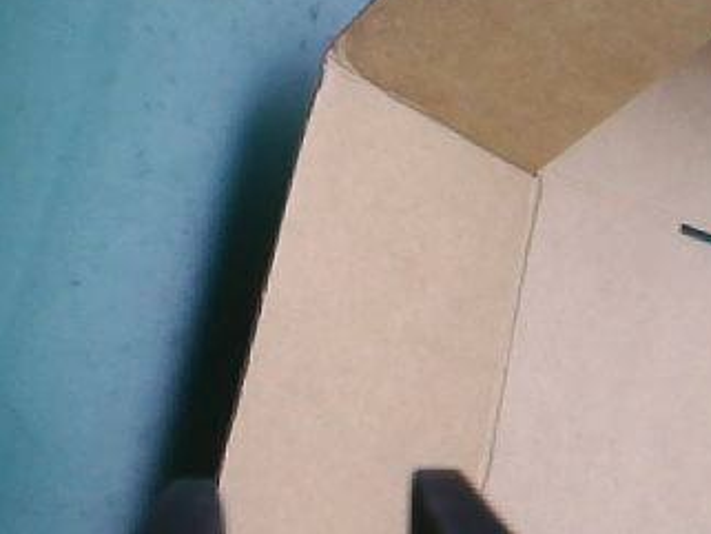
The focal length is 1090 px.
Query: depth check: the spot at pixel 574,240 vs the spot at pixel 109,134, which is farther
Result: The spot at pixel 574,240.
Query: At what distance from the camera does the spot at pixel 140,242 appear?
Result: Roughly 10.5in.
Query: Range to the spot at pixel 534,107?
Result: Roughly 11.4in.
Query: how far away is the spot at pixel 534,107 from the spot at pixel 178,273
Result: Roughly 4.0in.
Query: does the spot at pixel 178,273 sit further than 5in away from the lens
(Y/N)
Result: Y.
Query: From the camera, how far is the spot at pixel 656,278?
Result: Roughly 13.0in.
Query: The spot at pixel 574,240 is how far from the spot at pixel 140,242?
Result: Roughly 5.0in.
